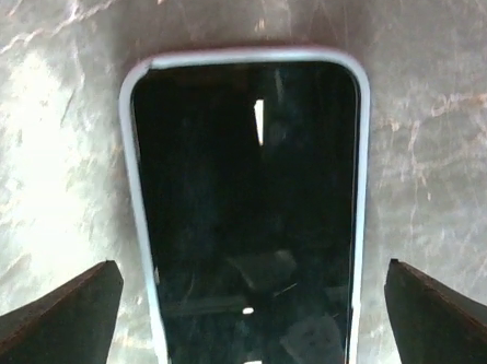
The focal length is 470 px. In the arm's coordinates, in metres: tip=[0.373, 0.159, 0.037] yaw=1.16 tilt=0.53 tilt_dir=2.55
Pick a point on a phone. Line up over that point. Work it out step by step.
Phone: at (245, 117)
Spot straight below the gripper: (248, 254)
Offset right in the picture ~ -0.001 m
Offset up in the picture ~ 0.047 m
Picture right, in the arm's axes = (cos(yaw), sin(yaw)) = (cos(1.16), sin(1.16)) = (0.399, 0.917)
Picture up, in the arm's axes = (-sin(yaw), cos(yaw)) = (-0.917, 0.399)
Move = offset right * picture right + offset up * picture up = -0.001 * (0.399, 0.917) + 0.047 * (-0.917, 0.399) = (-0.043, 0.018) m
New position = tip + move = (0.373, 0.159) + (-0.043, 0.018) = (0.330, 0.177) m
Distance to move = sqrt((-0.043)**2 + 0.018**2) = 0.047 m
Lined up before the move (within 0.02 m)? 0.047 >= 0.02, so no
